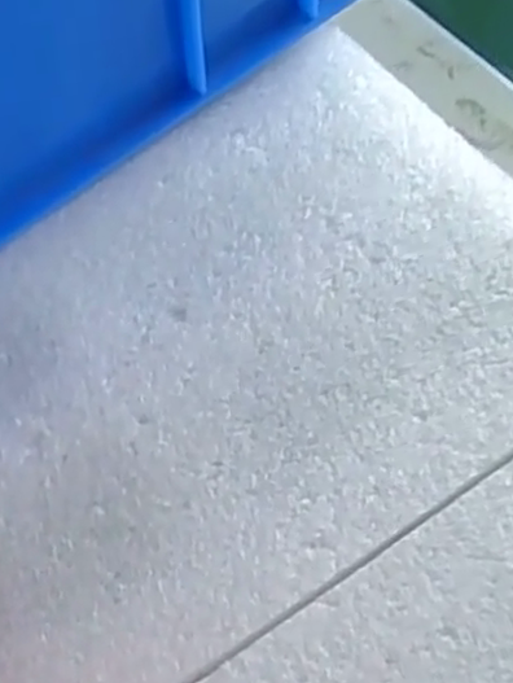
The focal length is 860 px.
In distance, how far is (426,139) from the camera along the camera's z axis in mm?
280

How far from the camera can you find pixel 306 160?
0.28 meters

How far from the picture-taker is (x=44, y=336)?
24.5 centimetres

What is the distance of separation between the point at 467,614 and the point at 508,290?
9.3 centimetres

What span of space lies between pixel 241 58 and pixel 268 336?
0.11m

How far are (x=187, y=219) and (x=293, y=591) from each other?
0.384 ft

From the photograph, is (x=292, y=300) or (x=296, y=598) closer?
(x=296, y=598)

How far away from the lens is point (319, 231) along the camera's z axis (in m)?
0.27

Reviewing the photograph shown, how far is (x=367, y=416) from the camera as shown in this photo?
23.4 cm

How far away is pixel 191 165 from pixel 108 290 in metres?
0.05

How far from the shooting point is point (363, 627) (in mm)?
207

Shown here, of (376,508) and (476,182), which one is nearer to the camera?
(376,508)

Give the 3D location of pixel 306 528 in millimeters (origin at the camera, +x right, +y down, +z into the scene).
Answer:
(12, 47, 219)

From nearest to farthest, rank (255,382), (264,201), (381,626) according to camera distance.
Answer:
1. (381,626)
2. (255,382)
3. (264,201)

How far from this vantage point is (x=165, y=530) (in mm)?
219

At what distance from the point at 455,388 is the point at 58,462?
10.8 centimetres

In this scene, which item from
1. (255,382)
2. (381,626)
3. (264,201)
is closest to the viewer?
(381,626)

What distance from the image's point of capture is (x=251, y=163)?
277 millimetres

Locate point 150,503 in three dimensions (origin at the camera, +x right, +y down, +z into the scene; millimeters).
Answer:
(-27, 42, 222)

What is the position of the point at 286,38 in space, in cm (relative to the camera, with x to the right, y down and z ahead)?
(1.0, -10.6, 29.9)

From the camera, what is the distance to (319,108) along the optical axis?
0.29 m
